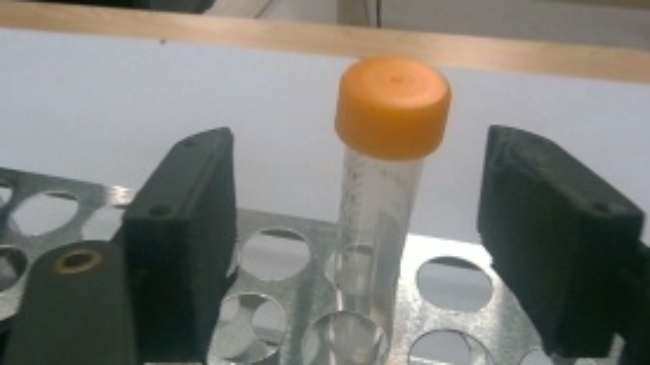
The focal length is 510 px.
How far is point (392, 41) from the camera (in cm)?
44.9
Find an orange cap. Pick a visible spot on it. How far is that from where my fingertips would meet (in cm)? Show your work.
Where the fingertips would meet: at (362, 201), depth ≈ 11.2 cm
Orange cap: at (394, 104), depth ≈ 9.0 cm
Ahead = object depth − fingertip depth = 9.0 − 11.2 = -2.2 cm
Right of the fingertips ≈ 0.4 cm
Down from the fingertips ≈ -1.8 cm
Straight-line distance = √(ahead² + right² + down²) = √((-2.2)² + 0.4² + (-1.8)²) = 2.9 cm
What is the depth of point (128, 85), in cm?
35.1
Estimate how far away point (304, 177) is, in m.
0.275
